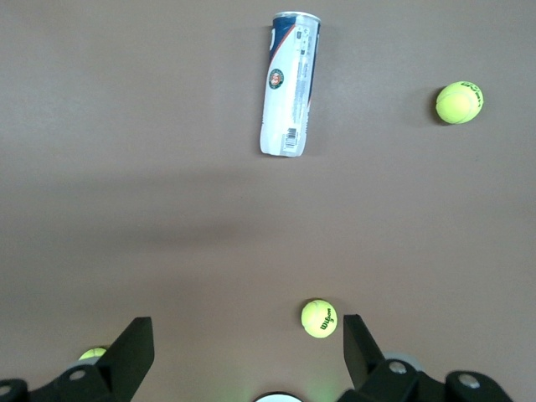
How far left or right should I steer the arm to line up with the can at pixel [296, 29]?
Estimate: 5.3 centimeters to the right.
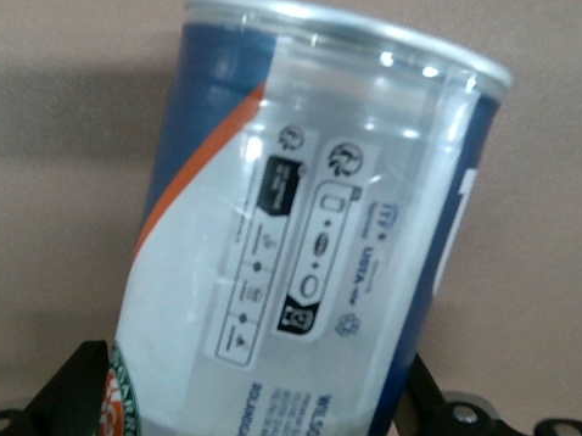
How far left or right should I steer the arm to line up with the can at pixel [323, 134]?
Estimate: 1.8 centimeters to the right.
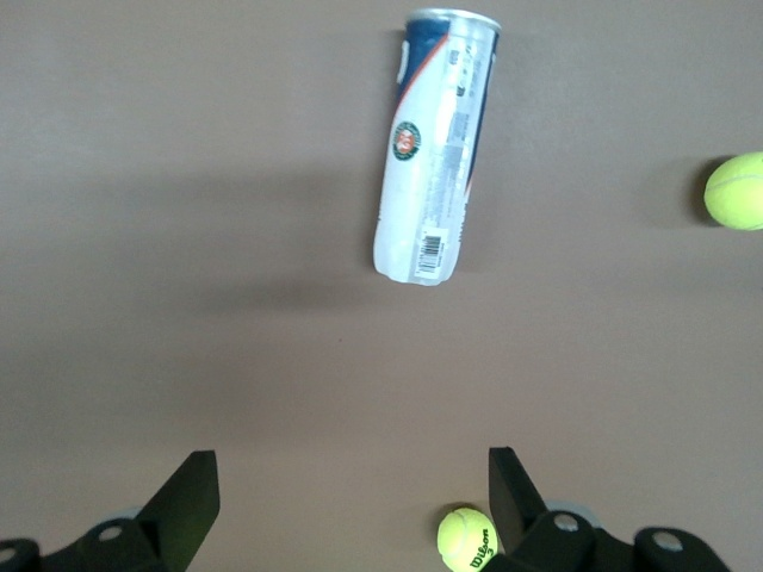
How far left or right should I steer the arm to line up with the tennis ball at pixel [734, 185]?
Estimate: 31.0 centimeters to the right.
